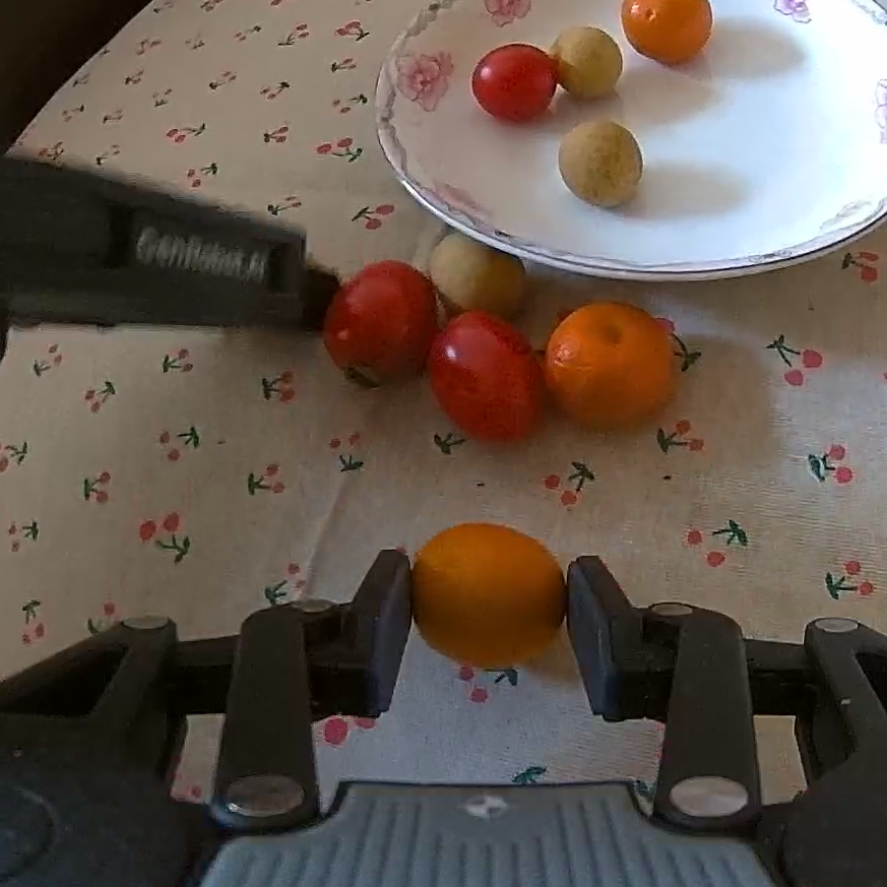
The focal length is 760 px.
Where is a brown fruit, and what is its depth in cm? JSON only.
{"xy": [478, 274], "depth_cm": 20.5}
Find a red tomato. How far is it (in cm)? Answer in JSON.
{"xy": [515, 81], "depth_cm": 23.5}
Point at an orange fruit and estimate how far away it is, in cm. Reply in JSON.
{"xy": [491, 593], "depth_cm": 13.1}
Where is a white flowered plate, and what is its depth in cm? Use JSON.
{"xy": [782, 126], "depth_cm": 23.0}
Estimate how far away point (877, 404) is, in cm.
18.6
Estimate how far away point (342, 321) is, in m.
0.202
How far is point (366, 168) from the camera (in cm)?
26.2
